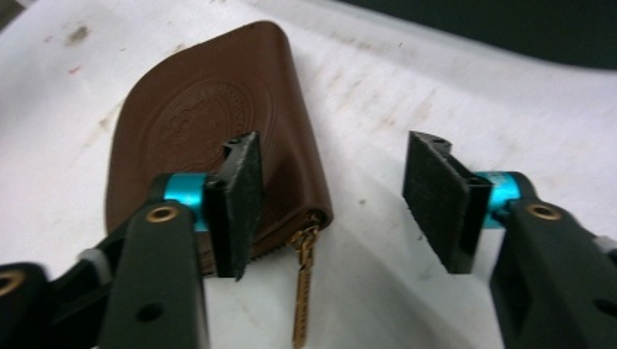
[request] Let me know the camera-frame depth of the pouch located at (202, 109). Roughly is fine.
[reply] About 0.13 m.
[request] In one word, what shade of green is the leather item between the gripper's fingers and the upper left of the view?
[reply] Brown
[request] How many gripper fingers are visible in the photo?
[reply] Two gripper fingers
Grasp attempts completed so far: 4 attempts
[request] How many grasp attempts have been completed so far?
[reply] So far, 4 grasp attempts have been completed.
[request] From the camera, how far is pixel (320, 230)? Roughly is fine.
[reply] About 0.11 m.
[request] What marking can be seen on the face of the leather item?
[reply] A rounded emblem is embossed on its face.
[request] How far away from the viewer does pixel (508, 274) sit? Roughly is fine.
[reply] About 0.07 m.
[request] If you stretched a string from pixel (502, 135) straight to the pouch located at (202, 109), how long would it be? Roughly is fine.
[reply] About 0.11 m.
